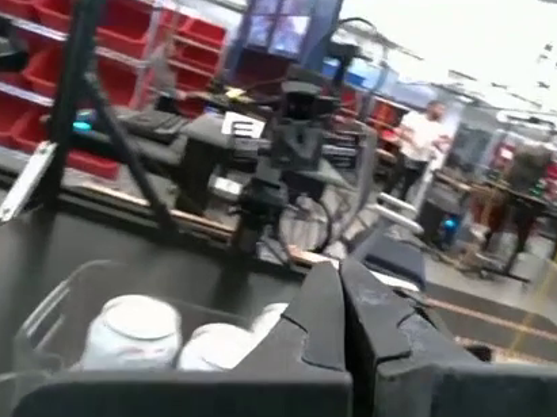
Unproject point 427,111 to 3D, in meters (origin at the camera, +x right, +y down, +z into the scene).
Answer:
(1.735, -1.127, 5.130)

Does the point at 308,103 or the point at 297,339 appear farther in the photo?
the point at 308,103

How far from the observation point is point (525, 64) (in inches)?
191.64

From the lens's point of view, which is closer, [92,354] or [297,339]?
[297,339]

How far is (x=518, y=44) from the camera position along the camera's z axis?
190.17 inches

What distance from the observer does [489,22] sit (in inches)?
189.78

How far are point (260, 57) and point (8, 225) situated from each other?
0.95m

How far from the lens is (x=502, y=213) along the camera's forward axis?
16.992 feet

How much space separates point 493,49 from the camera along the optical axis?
4.88m

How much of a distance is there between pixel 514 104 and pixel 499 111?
0.573ft

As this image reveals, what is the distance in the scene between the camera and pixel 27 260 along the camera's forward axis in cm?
56.0

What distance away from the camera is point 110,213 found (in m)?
0.79

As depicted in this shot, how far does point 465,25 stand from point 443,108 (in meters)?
0.93

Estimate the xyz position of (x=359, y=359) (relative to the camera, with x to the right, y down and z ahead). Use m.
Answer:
(0.014, 0.027, 0.078)

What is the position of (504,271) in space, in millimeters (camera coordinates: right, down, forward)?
(2677, 745, 5196)

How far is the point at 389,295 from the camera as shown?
8.5cm

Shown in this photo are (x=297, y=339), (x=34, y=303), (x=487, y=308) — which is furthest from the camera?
(x=487, y=308)

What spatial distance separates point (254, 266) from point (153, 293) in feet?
0.76

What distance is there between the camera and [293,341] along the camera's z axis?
67 mm

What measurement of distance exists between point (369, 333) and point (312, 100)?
558 millimetres

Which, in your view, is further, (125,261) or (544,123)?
(544,123)

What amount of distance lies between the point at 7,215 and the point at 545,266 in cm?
548.6

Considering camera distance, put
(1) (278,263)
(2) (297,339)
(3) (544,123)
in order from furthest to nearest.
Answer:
(3) (544,123)
(1) (278,263)
(2) (297,339)
